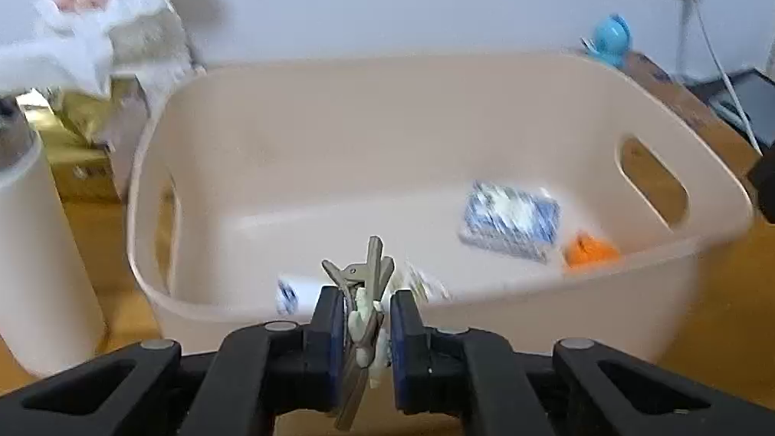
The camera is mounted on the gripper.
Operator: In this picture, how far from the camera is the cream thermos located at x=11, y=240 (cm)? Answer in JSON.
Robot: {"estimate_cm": 22.6}
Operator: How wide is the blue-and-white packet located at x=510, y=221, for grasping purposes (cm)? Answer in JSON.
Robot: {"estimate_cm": 6.7}
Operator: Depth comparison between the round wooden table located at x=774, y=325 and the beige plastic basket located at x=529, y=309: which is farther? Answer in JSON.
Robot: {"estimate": "round wooden table"}
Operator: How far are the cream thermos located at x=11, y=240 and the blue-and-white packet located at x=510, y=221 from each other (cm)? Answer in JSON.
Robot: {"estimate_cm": 29.8}
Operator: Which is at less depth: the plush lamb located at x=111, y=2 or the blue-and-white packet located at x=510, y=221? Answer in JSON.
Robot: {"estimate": "blue-and-white packet"}
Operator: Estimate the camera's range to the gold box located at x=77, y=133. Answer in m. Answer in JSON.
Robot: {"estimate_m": 0.399}
